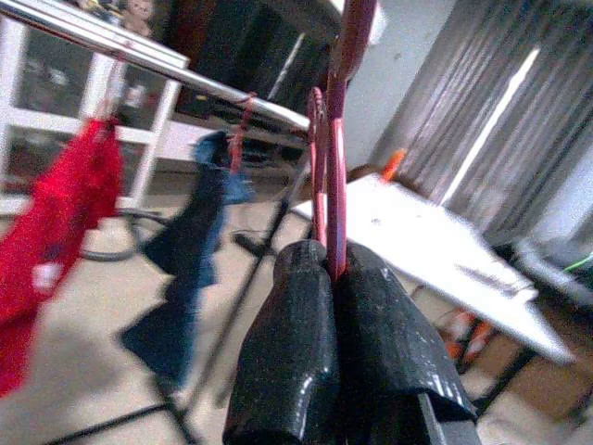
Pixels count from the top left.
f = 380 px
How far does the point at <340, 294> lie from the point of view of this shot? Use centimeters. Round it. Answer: 8cm
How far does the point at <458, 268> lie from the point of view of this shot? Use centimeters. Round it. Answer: 107cm
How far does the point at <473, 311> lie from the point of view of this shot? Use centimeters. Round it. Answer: 83cm
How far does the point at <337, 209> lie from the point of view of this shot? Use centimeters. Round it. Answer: 8cm
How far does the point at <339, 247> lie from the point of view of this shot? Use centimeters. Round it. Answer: 8cm
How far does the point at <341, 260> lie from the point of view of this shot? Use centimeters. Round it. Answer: 8cm
